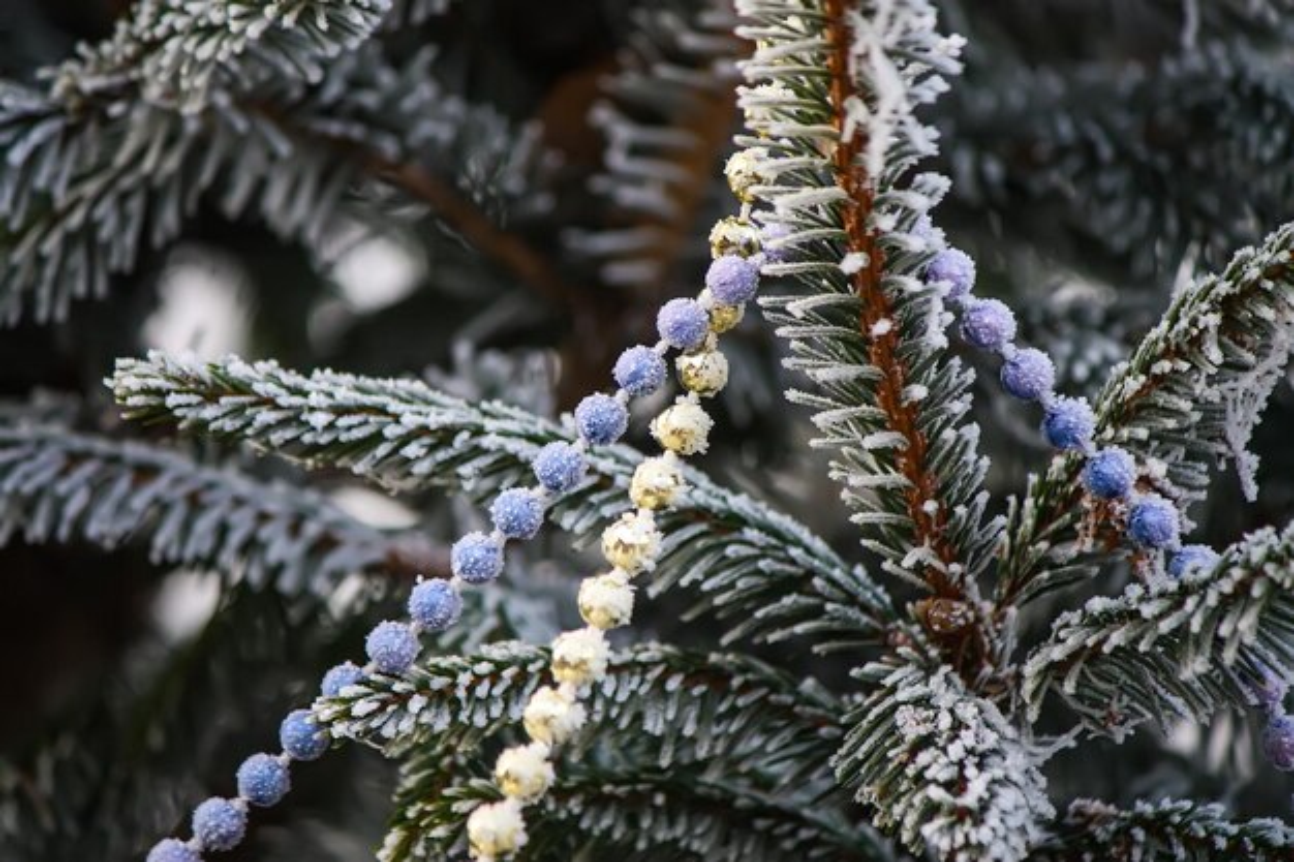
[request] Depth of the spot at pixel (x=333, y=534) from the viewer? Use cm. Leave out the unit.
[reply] 46
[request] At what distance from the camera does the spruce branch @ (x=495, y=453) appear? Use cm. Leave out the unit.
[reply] 37
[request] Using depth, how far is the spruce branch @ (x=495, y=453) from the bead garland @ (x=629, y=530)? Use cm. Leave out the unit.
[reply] 5
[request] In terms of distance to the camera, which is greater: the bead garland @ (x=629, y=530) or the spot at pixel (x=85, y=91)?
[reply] spot at pixel (x=85, y=91)
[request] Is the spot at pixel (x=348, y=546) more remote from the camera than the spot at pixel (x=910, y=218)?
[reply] Yes.
